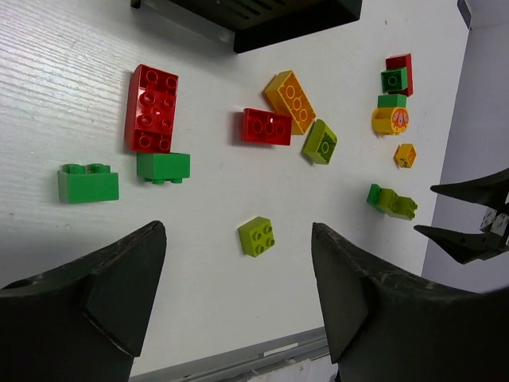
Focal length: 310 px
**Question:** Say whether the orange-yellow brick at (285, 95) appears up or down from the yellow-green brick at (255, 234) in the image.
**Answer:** up

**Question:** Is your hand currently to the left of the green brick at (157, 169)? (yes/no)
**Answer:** no

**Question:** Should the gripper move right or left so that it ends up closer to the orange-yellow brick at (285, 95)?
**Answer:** right

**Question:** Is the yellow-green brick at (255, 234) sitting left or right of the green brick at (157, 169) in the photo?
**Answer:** right

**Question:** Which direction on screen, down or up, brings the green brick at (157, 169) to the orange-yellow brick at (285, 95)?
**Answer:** up

